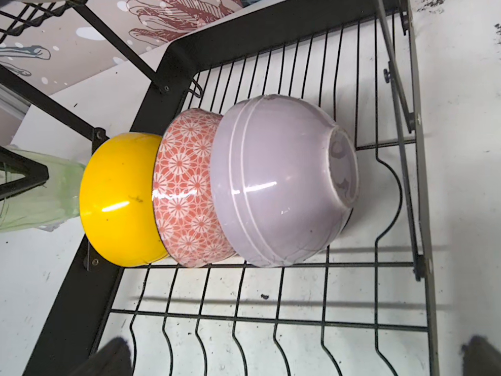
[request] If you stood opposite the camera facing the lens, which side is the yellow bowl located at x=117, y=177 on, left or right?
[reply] right
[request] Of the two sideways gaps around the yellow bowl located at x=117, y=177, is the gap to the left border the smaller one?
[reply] yes
